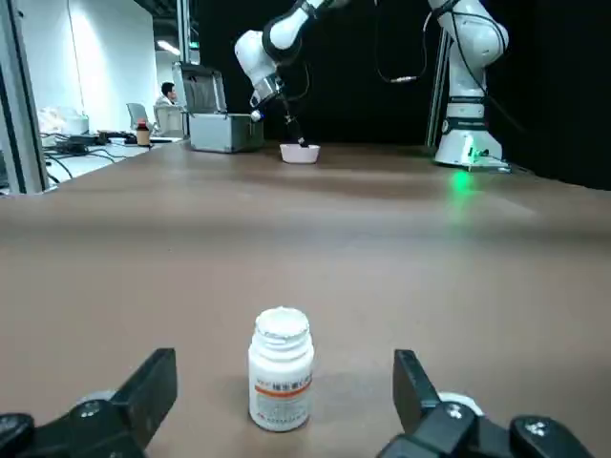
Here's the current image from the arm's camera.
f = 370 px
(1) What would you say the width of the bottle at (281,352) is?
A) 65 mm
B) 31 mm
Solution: B) 31 mm
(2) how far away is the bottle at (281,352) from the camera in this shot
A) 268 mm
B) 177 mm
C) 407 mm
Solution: B) 177 mm
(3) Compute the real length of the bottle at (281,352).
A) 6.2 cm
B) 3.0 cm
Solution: A) 6.2 cm
